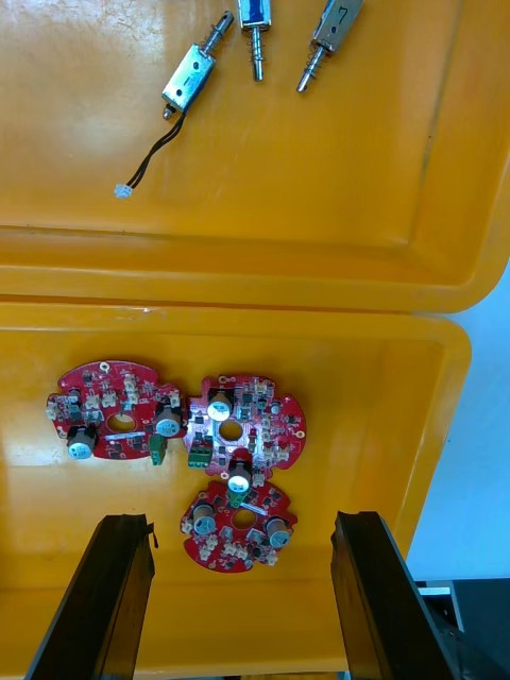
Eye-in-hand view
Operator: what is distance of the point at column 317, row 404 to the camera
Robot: About 12.0 inches.
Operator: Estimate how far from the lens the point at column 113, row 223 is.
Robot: About 9.7 inches.
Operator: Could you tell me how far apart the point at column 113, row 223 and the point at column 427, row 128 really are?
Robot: About 7.6 inches.
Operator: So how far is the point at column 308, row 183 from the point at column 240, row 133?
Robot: About 1.9 inches.
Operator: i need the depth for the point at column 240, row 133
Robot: About 9.2 inches.
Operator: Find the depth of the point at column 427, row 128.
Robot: About 9.4 inches.
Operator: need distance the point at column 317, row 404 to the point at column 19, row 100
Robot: About 10.3 inches.
